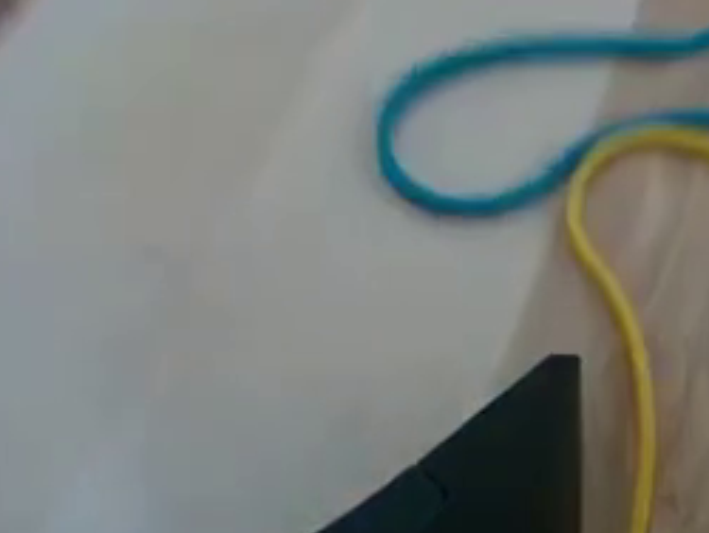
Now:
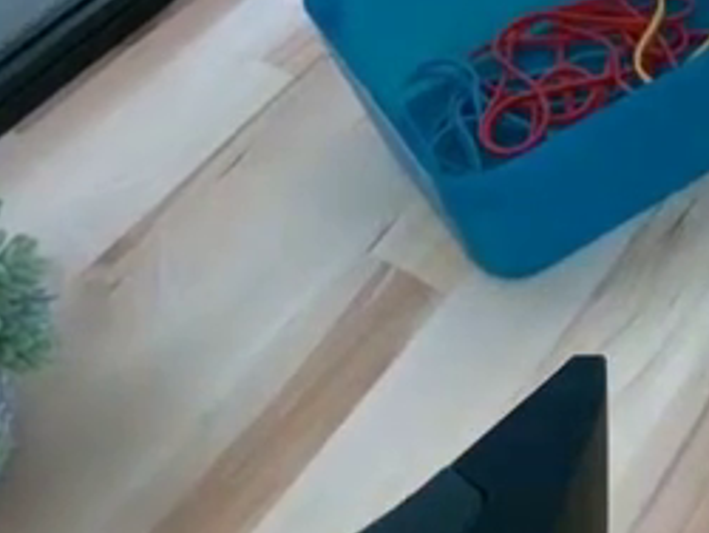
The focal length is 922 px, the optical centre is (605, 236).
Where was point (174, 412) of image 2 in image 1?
out of view
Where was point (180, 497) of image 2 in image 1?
out of view
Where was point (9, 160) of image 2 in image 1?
out of view
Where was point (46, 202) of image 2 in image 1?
out of view
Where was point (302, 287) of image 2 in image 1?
out of view
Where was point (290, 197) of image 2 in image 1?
out of view
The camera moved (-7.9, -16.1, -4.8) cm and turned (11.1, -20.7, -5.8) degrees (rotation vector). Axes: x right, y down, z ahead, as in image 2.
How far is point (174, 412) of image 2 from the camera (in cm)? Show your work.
Match in image 1: out of view, so can't triangulate
Estimated depth ≈ 30.7 cm
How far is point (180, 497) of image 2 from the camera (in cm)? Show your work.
Match in image 1: out of view, so can't triangulate
Estimated depth ≈ 28.8 cm
